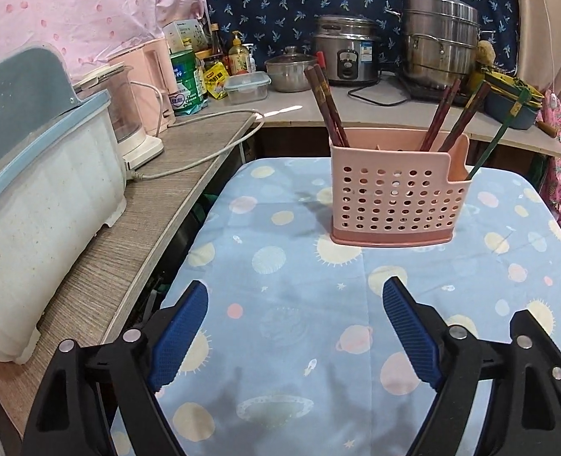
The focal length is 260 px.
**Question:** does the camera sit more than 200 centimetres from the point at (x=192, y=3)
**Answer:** Nope

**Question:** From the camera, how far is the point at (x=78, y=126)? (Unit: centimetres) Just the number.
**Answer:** 21.8

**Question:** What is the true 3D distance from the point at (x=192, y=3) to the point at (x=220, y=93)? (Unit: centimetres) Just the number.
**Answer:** 51.6

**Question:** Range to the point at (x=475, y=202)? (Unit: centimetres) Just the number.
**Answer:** 36.5

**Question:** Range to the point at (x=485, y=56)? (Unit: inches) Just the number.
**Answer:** 21.6

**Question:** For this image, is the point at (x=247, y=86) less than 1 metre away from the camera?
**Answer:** Yep

